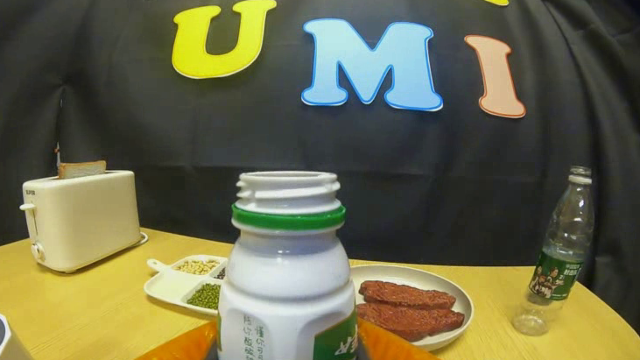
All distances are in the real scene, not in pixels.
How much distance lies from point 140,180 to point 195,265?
47.3 cm

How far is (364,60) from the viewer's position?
0.665 m

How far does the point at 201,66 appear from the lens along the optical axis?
0.684m

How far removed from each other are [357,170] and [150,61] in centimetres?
70.8

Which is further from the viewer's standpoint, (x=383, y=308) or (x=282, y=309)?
(x=383, y=308)

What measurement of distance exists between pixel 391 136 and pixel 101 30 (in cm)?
110.8

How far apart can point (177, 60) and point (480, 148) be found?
86.2 cm

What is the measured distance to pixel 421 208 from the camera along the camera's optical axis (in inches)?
26.27

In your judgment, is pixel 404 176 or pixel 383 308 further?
pixel 404 176

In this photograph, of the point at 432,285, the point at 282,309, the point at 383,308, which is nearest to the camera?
the point at 282,309

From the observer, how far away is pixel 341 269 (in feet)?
0.307

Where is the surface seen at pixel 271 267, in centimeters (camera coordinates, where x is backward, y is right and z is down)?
(-8.4, -1.5, 3.1)

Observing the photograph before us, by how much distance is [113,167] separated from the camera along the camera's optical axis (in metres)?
0.708

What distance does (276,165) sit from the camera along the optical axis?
0.683 metres

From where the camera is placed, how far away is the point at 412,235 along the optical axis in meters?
0.670

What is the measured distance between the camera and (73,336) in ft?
0.557

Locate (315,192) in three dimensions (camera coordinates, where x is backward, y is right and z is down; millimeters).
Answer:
(-89, -1, 4)

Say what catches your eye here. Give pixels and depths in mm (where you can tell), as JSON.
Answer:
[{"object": "light wooden table", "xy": [90, 311], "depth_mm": 228}, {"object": "green label", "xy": [558, 250]}, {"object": "orange mat", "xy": [165, 358], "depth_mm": 79}]
